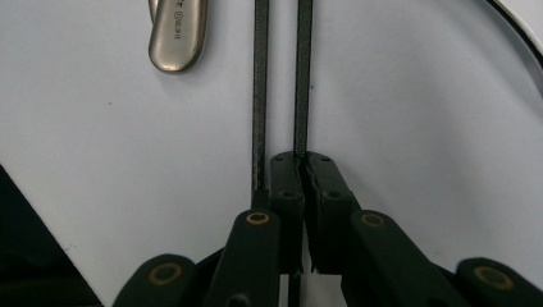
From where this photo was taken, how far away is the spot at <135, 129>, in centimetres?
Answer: about 10.7 centimetres
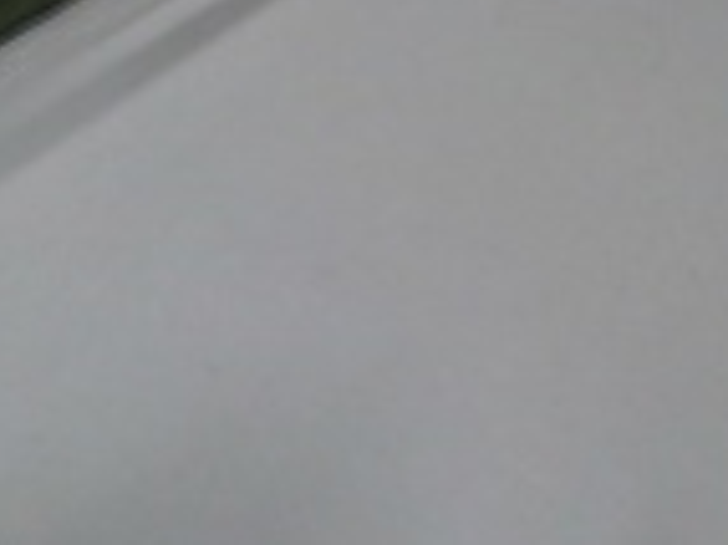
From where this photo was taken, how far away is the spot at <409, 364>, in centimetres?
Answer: about 18.4 centimetres
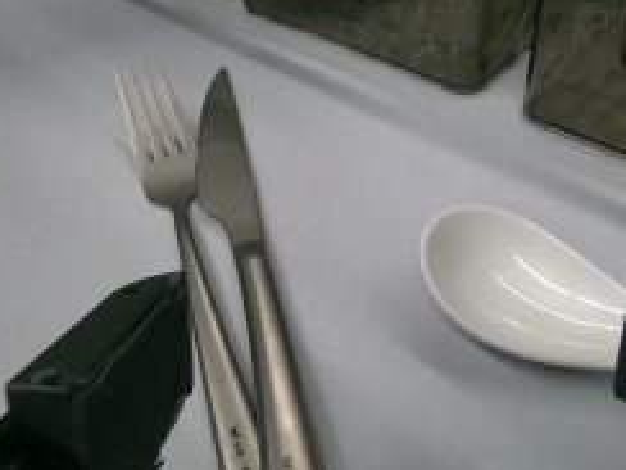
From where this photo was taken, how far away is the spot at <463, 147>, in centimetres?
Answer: about 20.5 centimetres
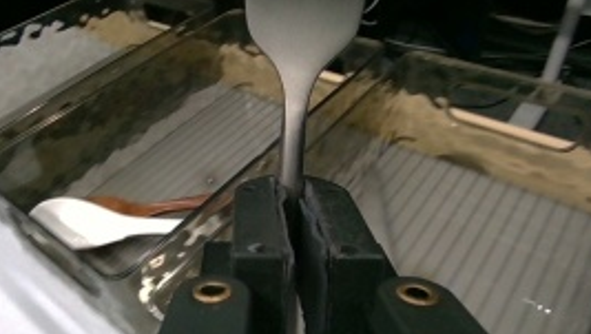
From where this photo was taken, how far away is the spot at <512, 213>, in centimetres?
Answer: about 33.7 centimetres
